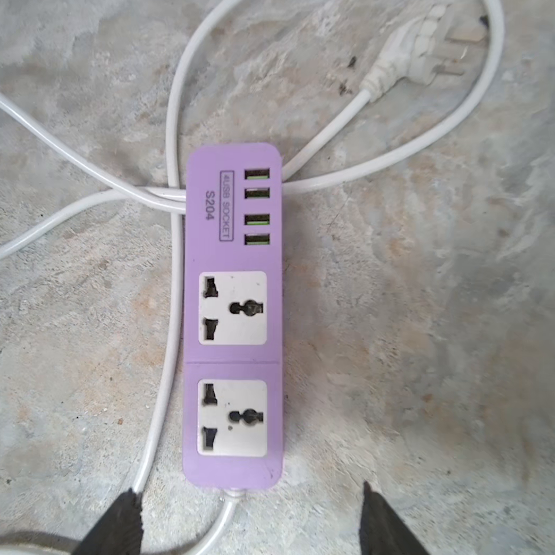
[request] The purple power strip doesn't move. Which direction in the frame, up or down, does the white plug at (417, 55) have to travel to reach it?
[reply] Down
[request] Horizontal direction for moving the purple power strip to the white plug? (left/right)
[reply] Right
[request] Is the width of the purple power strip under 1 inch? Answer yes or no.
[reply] No
